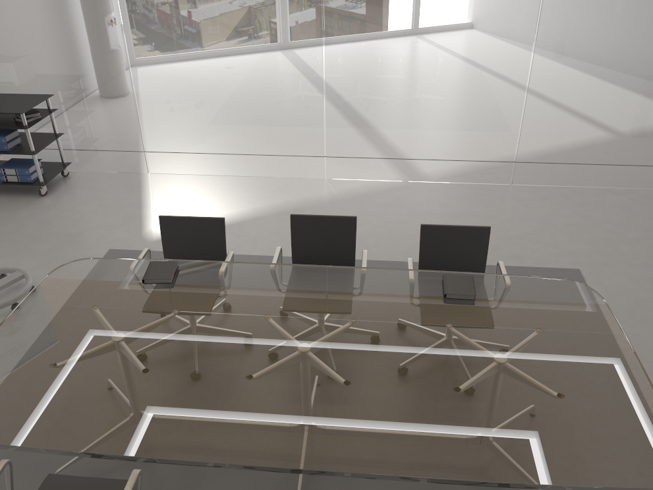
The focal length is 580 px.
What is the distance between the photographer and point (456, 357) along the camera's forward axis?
8.73 feet

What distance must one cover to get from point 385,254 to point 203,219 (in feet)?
5.53

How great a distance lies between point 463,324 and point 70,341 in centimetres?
189

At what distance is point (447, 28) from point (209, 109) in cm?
237

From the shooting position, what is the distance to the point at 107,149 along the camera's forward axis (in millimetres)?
6091

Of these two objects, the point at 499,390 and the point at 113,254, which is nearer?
the point at 499,390

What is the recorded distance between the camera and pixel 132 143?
603 centimetres

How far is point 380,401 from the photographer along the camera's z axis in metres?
2.44

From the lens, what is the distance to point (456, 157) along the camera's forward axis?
577 cm

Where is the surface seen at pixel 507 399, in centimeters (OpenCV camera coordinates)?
(75, 65, 244)

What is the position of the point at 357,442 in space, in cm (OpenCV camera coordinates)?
(12, 76, 226)

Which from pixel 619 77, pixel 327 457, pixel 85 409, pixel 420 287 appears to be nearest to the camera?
pixel 327 457

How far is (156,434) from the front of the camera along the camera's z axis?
230 cm

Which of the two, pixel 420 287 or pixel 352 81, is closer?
pixel 420 287

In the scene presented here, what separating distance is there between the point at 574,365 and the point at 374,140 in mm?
3575

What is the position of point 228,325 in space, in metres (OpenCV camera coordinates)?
(-0.48, 0.39, 2.88)

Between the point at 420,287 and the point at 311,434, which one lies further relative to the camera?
the point at 420,287

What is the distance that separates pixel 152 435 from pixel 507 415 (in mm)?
1416

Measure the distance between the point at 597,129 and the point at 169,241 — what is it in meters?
4.10

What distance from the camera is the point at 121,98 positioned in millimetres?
5788

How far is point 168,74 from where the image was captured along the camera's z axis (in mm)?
5611

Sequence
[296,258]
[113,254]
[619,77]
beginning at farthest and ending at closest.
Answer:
[619,77], [113,254], [296,258]

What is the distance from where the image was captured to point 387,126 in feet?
18.6
